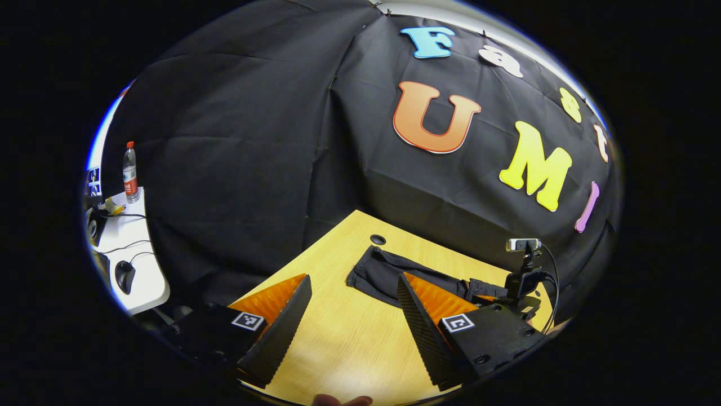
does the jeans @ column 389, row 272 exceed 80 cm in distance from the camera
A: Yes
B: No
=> B
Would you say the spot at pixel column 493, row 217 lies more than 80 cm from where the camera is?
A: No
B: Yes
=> A
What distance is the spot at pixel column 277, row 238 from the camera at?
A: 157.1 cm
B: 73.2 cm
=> B
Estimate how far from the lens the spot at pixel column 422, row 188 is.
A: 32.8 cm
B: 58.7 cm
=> B
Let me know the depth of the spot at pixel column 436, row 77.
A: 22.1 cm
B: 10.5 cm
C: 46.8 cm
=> C
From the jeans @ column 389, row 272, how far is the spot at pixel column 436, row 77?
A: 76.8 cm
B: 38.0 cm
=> A
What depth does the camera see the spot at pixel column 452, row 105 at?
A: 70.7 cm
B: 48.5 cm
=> B
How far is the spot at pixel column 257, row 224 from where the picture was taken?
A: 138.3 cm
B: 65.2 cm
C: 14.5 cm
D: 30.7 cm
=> B
